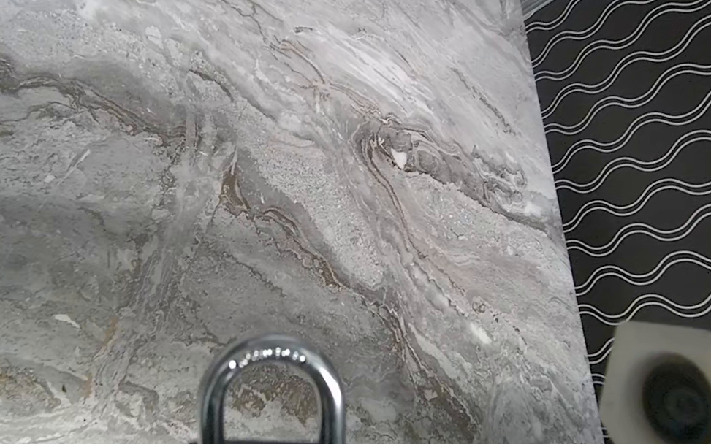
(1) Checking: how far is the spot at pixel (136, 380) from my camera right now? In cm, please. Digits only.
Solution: 27
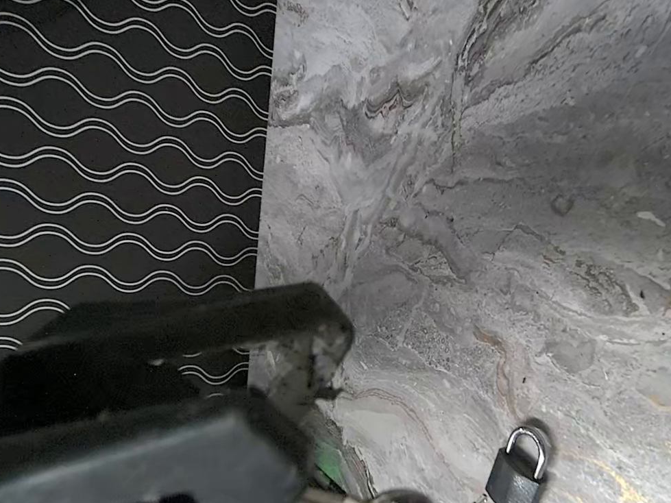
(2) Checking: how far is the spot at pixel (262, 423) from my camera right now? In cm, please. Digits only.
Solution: 6
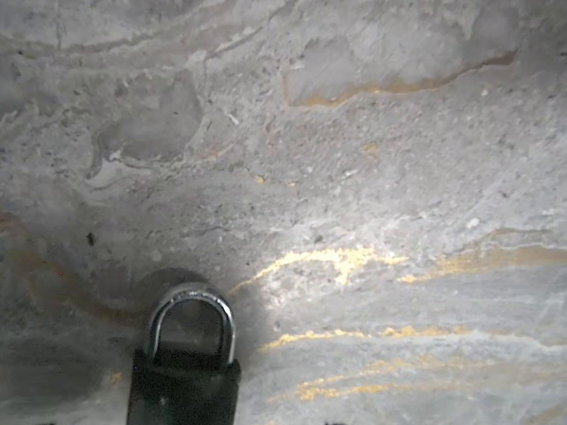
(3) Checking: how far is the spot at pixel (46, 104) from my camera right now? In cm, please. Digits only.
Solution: 10
